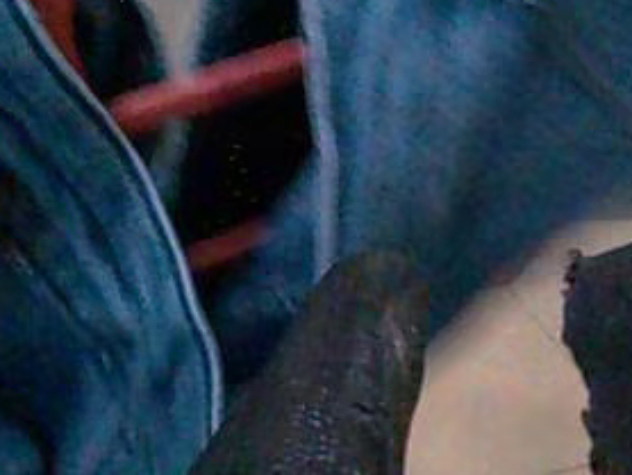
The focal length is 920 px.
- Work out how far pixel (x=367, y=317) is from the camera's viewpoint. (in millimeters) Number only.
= 83
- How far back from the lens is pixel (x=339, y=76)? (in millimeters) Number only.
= 194
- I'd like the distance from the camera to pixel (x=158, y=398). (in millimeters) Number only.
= 219
